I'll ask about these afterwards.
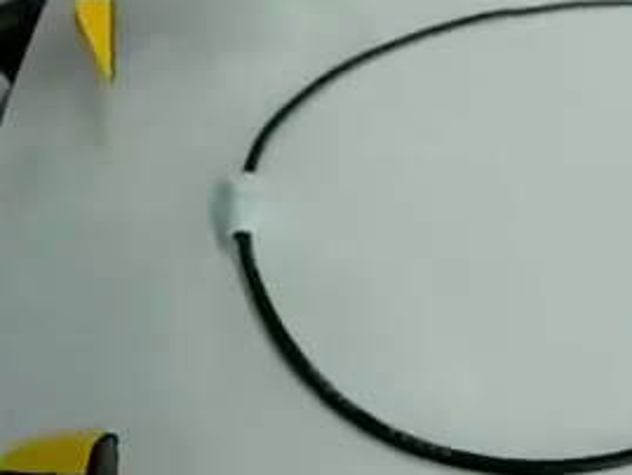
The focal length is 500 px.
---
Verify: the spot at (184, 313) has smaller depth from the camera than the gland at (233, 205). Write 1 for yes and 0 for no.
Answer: 1
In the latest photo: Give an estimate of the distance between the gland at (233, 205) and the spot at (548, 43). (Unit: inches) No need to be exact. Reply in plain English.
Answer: Roughly 11 inches.
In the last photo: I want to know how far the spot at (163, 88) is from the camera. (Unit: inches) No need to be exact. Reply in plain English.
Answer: It's 12 inches away.
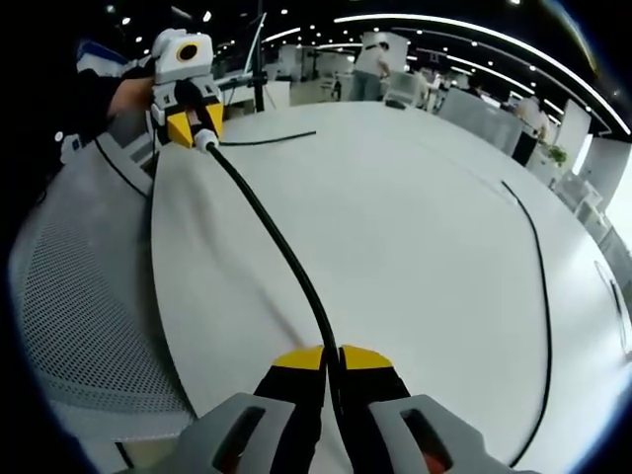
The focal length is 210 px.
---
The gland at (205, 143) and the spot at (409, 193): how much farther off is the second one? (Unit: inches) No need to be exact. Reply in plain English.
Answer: It's 5 inches farther away.
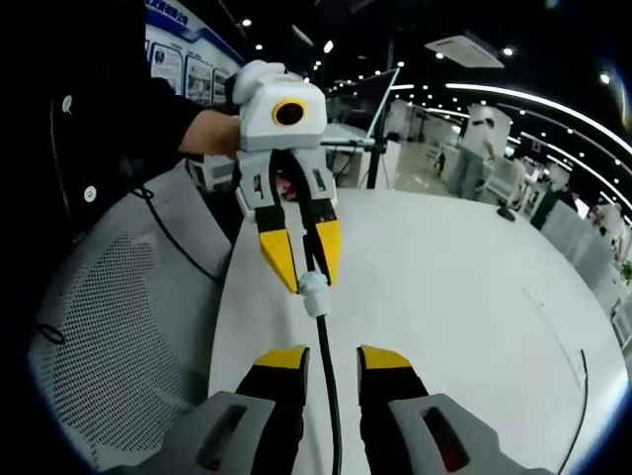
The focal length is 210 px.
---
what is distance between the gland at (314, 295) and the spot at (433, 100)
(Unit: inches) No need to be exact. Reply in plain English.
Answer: I'd say 258 inches.
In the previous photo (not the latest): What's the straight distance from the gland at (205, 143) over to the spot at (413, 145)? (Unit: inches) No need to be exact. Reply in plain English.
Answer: It's about 17 inches.
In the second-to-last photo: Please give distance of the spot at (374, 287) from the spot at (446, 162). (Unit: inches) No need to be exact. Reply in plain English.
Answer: That's roughly 15 inches.
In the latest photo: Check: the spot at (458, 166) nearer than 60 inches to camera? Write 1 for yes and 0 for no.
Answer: 0
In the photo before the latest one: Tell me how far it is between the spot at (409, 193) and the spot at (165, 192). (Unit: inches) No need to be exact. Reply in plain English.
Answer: I'd say 15 inches.
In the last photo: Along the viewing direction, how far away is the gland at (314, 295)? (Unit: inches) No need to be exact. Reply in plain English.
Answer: About 6 inches.
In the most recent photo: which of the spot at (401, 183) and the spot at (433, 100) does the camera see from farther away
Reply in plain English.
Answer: That's the spot at (433, 100).
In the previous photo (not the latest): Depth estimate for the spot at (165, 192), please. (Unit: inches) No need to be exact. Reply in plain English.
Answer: Roughly 11 inches from the viewpoint.
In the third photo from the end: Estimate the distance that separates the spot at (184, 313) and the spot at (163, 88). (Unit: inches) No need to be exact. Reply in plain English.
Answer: roughly 7 inches
